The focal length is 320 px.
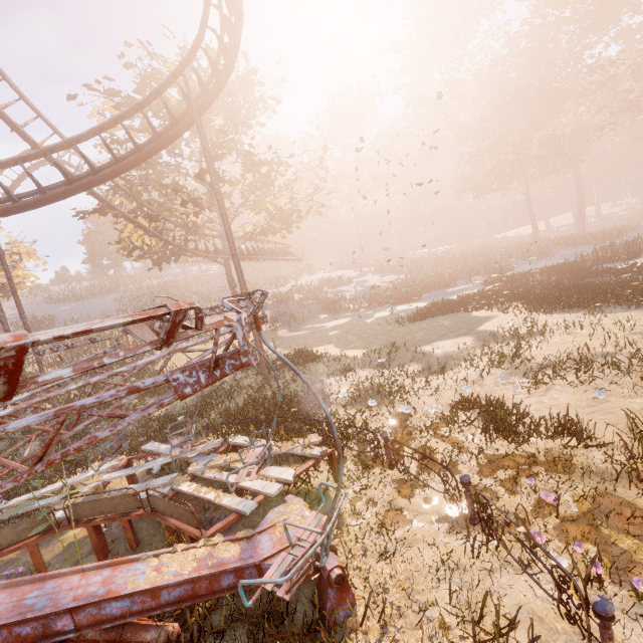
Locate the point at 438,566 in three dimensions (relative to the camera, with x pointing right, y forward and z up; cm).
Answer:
(156, 429, -327)

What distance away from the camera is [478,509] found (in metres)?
4.60

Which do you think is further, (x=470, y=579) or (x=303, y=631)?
(x=470, y=579)

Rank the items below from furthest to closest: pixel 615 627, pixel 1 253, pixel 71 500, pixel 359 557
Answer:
pixel 1 253 > pixel 71 500 > pixel 359 557 > pixel 615 627

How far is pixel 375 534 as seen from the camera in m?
4.98

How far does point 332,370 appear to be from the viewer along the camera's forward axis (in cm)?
1305

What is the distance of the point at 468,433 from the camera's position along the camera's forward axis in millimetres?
7234

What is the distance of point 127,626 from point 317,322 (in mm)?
23688

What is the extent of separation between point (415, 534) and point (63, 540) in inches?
336

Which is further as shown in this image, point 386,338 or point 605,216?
point 605,216

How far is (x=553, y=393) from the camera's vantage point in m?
7.87

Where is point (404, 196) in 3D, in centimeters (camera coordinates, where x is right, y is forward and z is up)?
(1992, 7725, 3006)

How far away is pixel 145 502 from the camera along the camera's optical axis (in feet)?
27.6

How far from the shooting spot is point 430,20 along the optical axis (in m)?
47.1

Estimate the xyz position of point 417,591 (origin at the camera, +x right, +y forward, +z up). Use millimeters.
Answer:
(1200, 4020, -3373)

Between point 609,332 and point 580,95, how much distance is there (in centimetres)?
4937

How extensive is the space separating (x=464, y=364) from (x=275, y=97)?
25.7 m

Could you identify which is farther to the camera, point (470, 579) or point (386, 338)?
point (386, 338)

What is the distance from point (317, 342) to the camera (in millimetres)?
19188

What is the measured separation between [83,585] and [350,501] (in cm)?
401

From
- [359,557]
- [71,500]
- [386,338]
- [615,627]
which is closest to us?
[615,627]

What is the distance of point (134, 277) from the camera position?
73625 millimetres

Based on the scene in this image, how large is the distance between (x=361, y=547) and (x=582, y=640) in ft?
8.46
